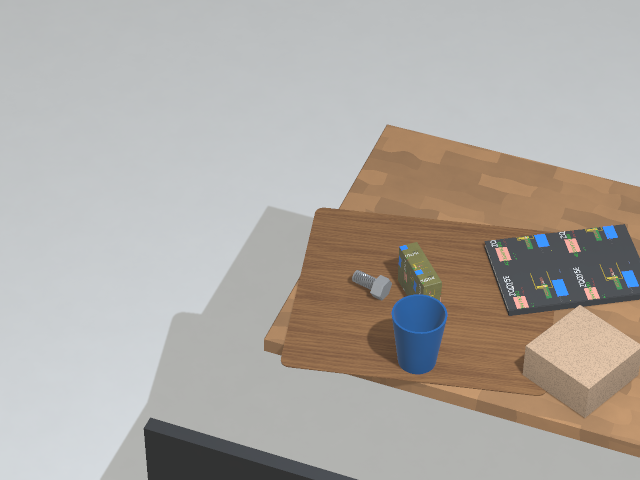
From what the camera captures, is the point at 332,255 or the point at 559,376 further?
the point at 332,255

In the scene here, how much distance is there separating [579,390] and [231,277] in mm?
1380

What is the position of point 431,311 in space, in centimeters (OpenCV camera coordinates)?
(15.9, 10.2, 281.5)

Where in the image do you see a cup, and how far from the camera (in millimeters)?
(418, 332), 2752 millimeters

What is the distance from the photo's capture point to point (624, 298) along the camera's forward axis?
2930 mm

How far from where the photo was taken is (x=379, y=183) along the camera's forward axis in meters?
3.13

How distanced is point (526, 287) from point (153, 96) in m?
1.69

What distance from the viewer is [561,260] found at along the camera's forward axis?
2981 millimetres

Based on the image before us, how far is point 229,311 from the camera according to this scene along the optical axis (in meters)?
3.93

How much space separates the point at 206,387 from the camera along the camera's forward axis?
378.0 cm

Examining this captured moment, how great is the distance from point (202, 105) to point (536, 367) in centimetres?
178.4

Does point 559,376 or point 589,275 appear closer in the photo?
point 559,376

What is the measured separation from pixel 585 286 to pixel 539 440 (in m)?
0.81

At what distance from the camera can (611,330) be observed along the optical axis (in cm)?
280.4

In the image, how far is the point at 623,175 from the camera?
4.24m

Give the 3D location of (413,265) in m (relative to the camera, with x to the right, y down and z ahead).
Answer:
(0.137, 0.037, 2.888)

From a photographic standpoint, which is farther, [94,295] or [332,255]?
[94,295]

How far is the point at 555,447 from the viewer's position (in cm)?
367.3

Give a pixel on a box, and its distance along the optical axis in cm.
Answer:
(582, 360), 276.1 cm
